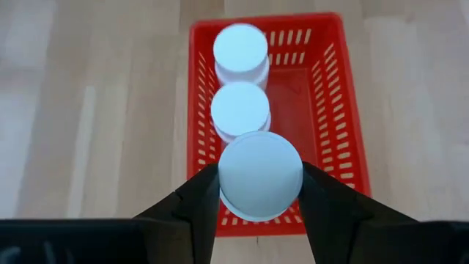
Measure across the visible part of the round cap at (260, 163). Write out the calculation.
True size ≈ 4.0 cm
Edges: (260, 131), (260, 221)
Size in the image = 221 - 131 = 90 px
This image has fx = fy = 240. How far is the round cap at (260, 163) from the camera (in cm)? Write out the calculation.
Distance from the camera = focal length * true size / size in the image = 240 * 4.0 / 90 = 10.7 cm
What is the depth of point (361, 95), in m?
0.219
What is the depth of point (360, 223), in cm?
5.8
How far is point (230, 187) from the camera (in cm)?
10.4
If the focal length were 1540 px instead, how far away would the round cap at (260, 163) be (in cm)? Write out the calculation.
Distance from the camera = focal length * true size / size in the image = 1540 * 4.0 / 90 = 68.4 cm
